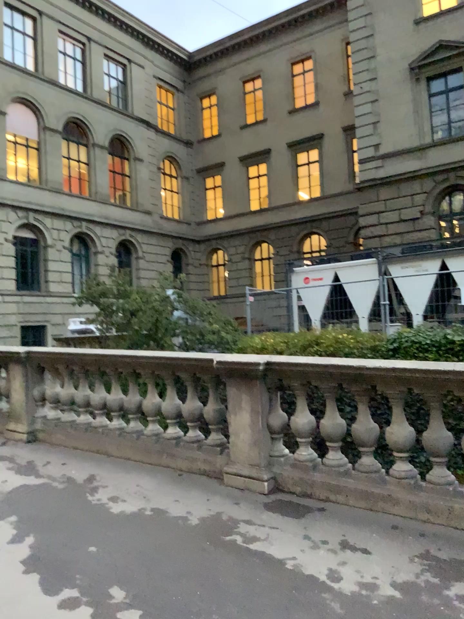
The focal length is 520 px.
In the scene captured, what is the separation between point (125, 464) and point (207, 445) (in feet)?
2.78

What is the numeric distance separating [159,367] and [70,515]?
5.03ft

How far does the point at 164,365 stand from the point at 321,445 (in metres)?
1.64

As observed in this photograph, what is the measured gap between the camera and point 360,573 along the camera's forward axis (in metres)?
2.85

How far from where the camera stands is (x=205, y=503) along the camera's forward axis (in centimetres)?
390

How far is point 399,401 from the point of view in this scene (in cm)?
361

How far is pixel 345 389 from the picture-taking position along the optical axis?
3.83 meters

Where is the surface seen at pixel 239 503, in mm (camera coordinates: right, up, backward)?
(62, -1504, -3873)

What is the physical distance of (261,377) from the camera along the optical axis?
421 cm

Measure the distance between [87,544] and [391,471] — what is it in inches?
83.3

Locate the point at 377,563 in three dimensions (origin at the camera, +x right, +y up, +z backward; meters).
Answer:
(0.83, -1.49, -2.94)

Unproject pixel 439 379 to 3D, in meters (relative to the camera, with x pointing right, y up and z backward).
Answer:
(1.39, -0.51, -3.44)

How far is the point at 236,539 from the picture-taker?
10.8ft

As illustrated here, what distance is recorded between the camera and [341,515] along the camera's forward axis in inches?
142

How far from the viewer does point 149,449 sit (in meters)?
4.95

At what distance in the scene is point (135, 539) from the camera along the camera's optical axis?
3.34m

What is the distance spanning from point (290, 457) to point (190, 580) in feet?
4.78
